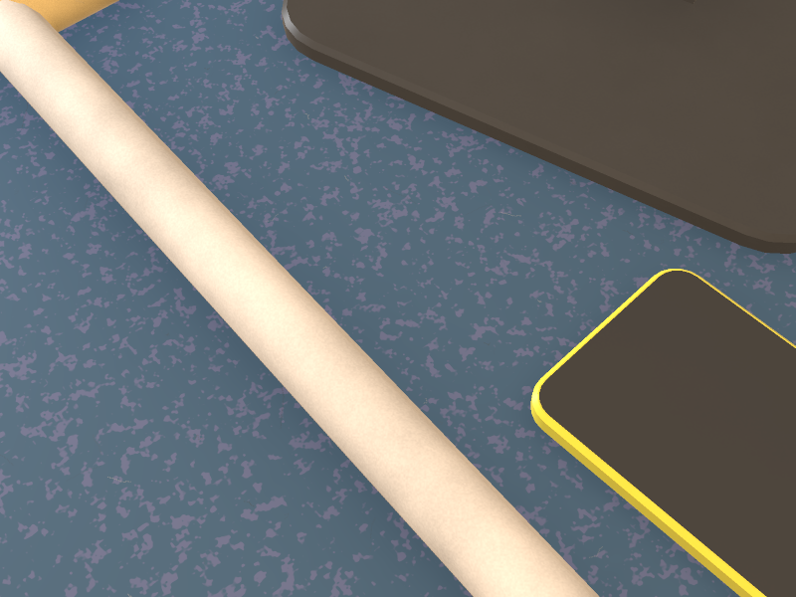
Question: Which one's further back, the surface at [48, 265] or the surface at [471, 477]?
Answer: surface at [48, 265]

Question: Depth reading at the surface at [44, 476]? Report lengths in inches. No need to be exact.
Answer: 15

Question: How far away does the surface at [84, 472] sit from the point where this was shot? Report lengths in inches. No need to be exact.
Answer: 15

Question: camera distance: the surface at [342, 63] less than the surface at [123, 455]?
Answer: no

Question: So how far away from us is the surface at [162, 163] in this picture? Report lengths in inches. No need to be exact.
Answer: 16

